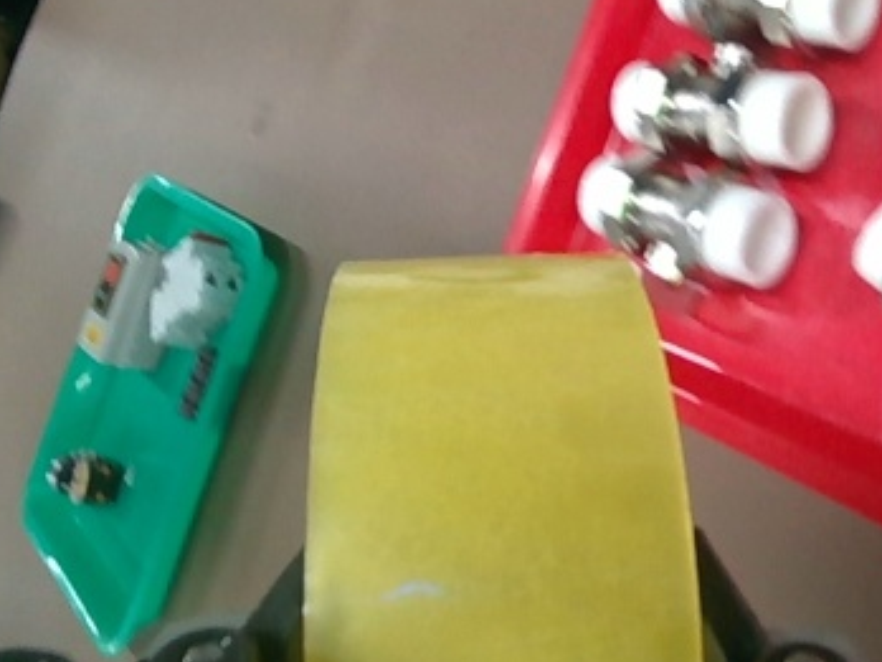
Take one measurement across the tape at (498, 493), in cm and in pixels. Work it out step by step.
Physical size ≈ 4.9 cm
Opposite edges: (305, 537), (693, 537)
Apparent size = 693 - 305 = 388 px
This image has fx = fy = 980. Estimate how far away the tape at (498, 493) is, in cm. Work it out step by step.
Depth = focal length × physical size / apparent size = 980 × 4.9 / 388 = 12.4 cm
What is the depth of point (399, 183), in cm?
65.7
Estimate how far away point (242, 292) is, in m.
0.728
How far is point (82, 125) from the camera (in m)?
1.080
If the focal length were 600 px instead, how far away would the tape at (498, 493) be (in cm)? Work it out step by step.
Depth = focal length × physical size / apparent size = 600 × 4.9 / 388 = 7.6 cm
